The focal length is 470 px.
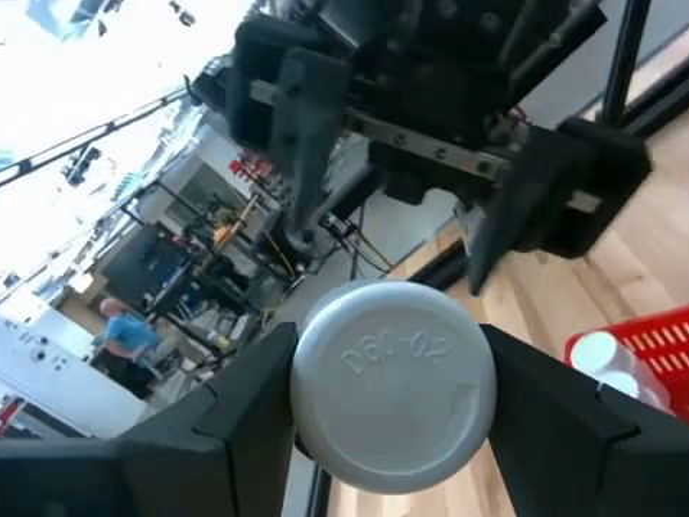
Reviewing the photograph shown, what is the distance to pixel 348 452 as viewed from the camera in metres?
0.085

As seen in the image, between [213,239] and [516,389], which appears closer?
[516,389]

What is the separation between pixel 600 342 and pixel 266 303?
3.929 meters

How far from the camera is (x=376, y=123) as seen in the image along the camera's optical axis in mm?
214

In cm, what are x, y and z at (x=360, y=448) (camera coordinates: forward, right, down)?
(8.5, 0.3, 3.5)

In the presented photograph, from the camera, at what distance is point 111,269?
384.7cm

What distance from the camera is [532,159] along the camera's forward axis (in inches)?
7.30

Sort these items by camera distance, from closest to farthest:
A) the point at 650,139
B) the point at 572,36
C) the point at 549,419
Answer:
the point at 549,419
the point at 650,139
the point at 572,36

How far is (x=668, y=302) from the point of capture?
1.328ft

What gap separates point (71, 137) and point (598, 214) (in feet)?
14.097

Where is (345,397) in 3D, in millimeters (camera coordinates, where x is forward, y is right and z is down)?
(85, 0, 25)

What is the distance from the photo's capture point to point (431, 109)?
21.2 cm

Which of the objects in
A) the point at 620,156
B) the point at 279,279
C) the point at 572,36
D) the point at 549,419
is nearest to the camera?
the point at 549,419

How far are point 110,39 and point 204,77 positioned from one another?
10.808 ft

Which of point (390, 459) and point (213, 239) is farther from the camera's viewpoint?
point (213, 239)

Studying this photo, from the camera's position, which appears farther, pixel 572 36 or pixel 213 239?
pixel 213 239

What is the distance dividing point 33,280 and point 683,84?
530.1 cm

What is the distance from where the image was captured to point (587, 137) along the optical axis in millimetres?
190

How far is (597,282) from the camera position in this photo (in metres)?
0.484

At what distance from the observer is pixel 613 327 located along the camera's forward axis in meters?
0.362

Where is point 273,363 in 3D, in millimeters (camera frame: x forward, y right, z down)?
(83, -13, 19)

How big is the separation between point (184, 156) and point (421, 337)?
5.004m

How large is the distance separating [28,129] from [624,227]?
4150 mm
